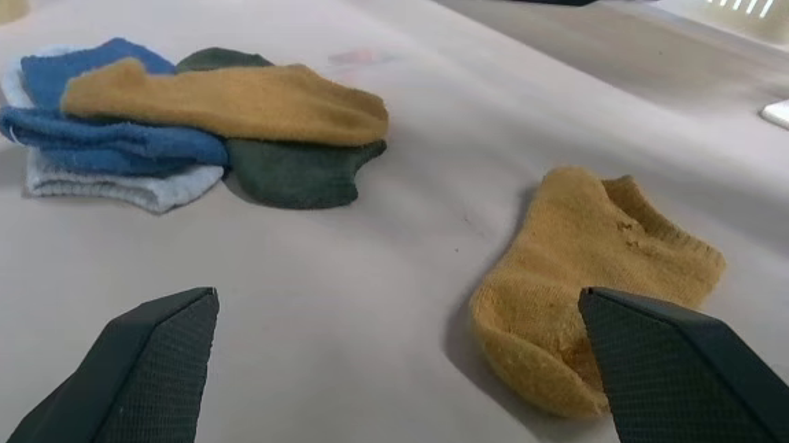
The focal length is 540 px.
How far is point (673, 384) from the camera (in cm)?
7.5
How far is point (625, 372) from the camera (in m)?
0.088
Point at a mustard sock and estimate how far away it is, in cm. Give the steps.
Position in the image: (287, 104)
Edges: (67, 87), (386, 110)
Size in the image = √((386 − 67)² + (110 − 87)²) = 320 px
Real size ≈ 16.4 cm
Distance from the camera = focal length × real size ÷ size in the image = 540 × 16.4 ÷ 320 = 27.7 cm
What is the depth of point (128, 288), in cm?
20.5
